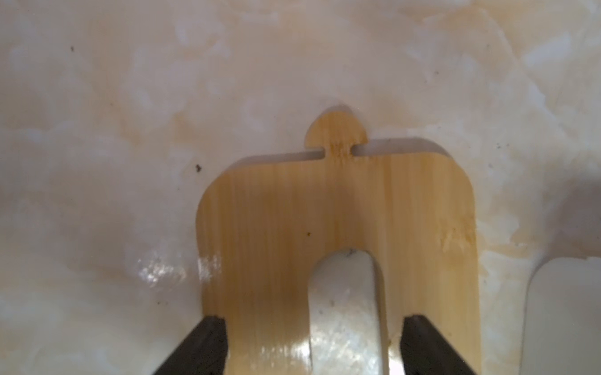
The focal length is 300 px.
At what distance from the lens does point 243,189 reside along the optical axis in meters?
0.114

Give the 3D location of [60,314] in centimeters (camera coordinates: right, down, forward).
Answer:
(-9.1, 4.4, 12.1)

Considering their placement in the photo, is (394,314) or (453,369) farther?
(394,314)

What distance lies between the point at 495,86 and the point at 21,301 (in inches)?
8.04

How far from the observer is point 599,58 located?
0.126 metres

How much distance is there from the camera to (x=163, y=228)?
0.120m

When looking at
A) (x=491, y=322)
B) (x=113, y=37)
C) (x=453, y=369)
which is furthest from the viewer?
(x=491, y=322)

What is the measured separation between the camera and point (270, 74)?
0.117m

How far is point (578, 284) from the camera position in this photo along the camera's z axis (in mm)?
114

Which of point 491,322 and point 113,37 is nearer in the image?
point 113,37

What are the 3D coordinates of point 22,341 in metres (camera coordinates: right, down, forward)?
(-0.104, 0.054, 0.121)

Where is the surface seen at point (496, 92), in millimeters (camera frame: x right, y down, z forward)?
(84, -38, 124)

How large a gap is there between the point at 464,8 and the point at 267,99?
0.090 metres

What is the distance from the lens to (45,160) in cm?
11.5

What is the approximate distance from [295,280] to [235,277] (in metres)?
0.023

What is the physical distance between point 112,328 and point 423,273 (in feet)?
0.406

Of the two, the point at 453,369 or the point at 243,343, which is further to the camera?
the point at 243,343

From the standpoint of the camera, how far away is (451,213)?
120 millimetres

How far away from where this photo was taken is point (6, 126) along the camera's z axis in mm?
112

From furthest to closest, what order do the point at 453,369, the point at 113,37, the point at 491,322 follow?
the point at 491,322 > the point at 113,37 > the point at 453,369

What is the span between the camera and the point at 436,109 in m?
0.123

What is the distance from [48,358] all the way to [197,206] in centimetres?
7.7

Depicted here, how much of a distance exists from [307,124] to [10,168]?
4.36 inches
